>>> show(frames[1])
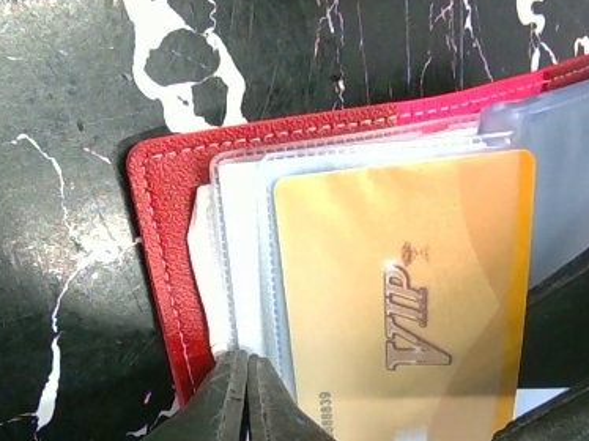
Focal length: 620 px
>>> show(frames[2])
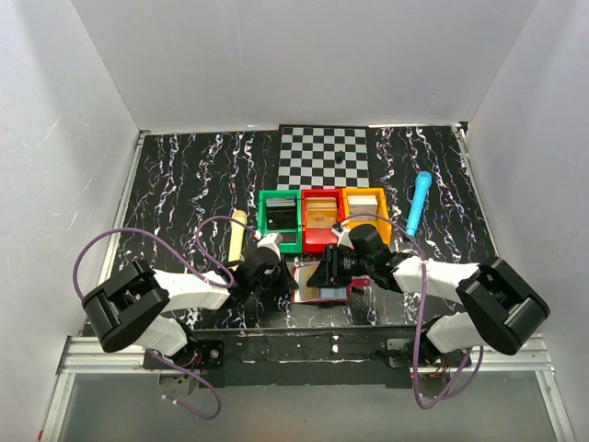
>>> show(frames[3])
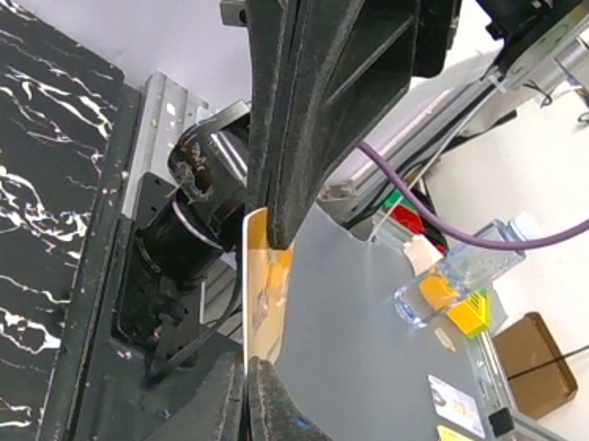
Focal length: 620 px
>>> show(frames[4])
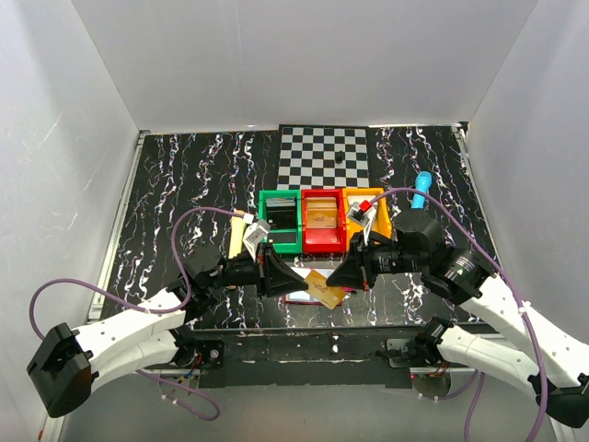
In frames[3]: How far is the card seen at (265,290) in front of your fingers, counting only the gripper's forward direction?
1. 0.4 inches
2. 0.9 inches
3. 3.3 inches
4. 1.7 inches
2

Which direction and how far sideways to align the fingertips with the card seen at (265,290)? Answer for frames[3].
0.2 inches right

